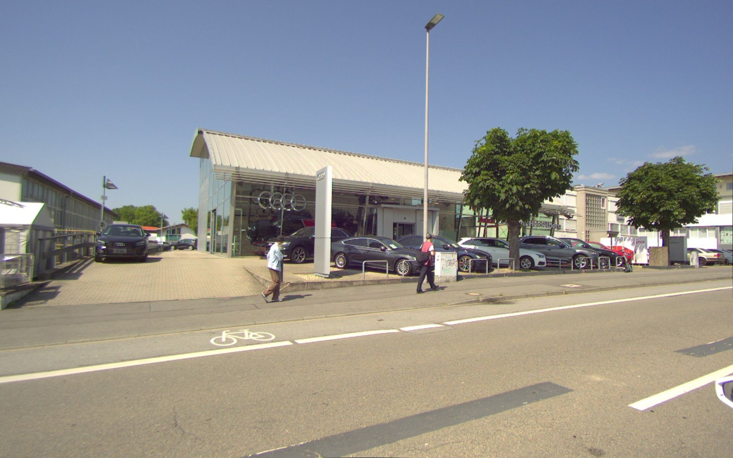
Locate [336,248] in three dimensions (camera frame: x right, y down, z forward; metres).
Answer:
(-1.39, 0.66, 15.71)

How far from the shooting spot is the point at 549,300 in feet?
32.6

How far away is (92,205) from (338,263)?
3021cm

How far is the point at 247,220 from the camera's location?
1530 inches

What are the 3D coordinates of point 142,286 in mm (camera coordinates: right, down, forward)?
(-6525, 1527, 10817)

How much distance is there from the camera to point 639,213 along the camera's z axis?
24.0 m

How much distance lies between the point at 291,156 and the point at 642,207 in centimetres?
2188

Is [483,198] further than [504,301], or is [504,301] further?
[483,198]

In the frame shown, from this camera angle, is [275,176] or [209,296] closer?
[209,296]

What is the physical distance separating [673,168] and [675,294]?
16743 millimetres

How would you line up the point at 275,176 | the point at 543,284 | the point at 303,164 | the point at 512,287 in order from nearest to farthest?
the point at 512,287, the point at 543,284, the point at 275,176, the point at 303,164

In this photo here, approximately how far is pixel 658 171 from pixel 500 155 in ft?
47.0

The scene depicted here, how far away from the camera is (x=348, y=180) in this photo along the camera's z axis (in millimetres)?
20998

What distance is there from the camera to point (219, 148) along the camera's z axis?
65.2 ft

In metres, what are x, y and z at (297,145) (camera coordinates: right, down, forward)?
(-5.16, -5.96, 26.97)

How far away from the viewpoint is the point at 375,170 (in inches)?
962

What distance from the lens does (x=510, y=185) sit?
1509 cm

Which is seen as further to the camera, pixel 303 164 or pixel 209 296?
pixel 303 164

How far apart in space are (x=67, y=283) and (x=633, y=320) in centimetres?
1410

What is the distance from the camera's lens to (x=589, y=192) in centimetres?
4859

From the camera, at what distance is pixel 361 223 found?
2254 centimetres

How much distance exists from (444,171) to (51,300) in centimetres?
2601

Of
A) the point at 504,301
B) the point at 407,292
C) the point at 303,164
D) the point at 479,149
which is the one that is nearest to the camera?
the point at 504,301
